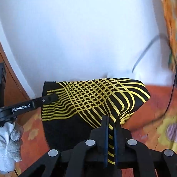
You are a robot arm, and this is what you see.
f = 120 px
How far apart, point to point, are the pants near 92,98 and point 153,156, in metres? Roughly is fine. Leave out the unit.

0.13

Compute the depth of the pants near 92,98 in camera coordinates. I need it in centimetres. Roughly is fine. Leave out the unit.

18

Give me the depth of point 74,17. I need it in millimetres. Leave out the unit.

429

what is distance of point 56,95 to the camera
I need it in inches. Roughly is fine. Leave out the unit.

9

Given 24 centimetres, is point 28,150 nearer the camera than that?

no

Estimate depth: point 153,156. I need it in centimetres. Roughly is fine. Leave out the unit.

6

